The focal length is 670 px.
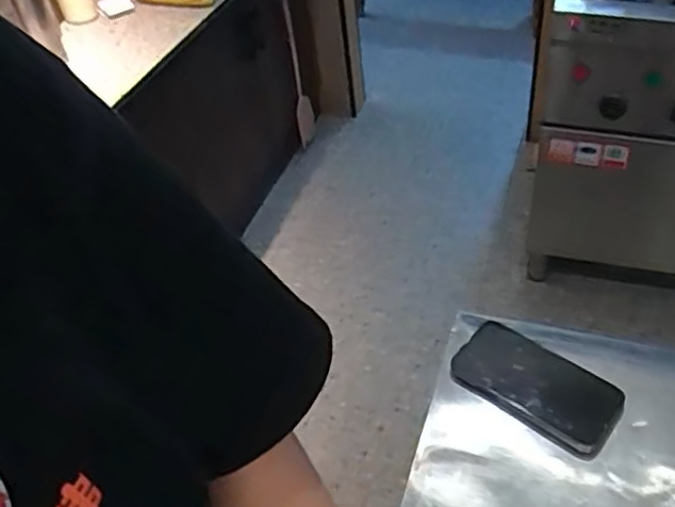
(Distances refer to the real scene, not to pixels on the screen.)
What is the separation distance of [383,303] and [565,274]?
46.8cm

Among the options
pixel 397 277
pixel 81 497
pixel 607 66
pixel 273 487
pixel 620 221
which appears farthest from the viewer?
pixel 397 277

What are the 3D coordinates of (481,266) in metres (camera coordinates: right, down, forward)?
(0.393, 0.036, 1.769)

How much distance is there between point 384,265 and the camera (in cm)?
175.9

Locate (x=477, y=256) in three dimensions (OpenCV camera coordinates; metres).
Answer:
(0.375, 0.008, 1.740)

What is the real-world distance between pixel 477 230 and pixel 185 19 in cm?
88.1

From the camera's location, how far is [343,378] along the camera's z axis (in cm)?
152.3

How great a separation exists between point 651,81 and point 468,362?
767 millimetres

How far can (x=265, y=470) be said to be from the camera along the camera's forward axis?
14.04 inches

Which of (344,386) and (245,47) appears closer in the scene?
(344,386)

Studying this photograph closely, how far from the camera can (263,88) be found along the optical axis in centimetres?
183.1

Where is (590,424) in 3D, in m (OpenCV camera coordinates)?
(0.224, 0.152, 0.567)

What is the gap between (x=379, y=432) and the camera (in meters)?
1.450

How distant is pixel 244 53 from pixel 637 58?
101.4 cm

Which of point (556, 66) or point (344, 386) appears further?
point (344, 386)

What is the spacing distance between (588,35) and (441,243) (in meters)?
0.740

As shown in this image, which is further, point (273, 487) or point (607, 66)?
point (607, 66)

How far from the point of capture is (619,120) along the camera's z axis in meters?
1.209

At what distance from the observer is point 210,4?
59.44 inches

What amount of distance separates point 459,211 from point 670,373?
1.297 m

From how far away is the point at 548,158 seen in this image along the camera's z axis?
139.6 cm

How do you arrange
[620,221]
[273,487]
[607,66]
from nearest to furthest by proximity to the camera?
[273,487] < [607,66] < [620,221]

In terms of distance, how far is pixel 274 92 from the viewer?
1.878 metres
